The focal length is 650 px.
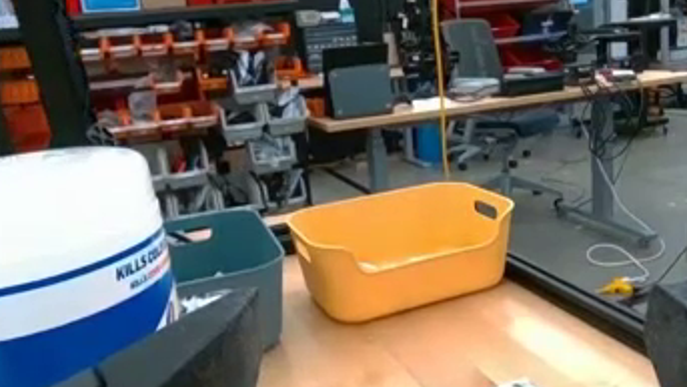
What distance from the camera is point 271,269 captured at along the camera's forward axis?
0.524m

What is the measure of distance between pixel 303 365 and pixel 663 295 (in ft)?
1.470

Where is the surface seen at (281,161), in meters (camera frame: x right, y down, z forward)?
(-0.216, -0.113, 2.336)

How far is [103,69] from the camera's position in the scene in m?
2.248

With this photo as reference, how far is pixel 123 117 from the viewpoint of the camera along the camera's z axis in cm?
230.0

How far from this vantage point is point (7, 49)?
84.07 inches

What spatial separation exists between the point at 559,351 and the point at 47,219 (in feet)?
1.269

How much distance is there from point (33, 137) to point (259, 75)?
76.6cm

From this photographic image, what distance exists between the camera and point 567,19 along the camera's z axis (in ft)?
16.106

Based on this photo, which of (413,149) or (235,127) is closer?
(235,127)

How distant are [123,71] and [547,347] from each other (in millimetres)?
2059

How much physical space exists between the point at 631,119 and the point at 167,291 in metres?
4.679

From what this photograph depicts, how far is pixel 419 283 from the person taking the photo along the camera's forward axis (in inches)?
22.82

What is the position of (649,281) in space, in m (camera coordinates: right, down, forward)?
(1.186, 0.341, 2.422)

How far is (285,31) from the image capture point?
90.90 inches

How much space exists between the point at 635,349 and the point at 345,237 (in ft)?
1.032

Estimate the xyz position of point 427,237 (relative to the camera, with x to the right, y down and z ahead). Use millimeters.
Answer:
(94, 49, 711)

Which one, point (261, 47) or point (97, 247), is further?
point (261, 47)

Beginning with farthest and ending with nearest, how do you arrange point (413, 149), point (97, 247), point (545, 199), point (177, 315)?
point (413, 149) → point (545, 199) → point (177, 315) → point (97, 247)

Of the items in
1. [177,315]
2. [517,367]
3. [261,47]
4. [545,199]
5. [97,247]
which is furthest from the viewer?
[545,199]

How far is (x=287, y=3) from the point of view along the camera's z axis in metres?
2.308

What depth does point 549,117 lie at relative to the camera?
3.783m

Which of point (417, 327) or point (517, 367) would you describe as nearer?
point (517, 367)
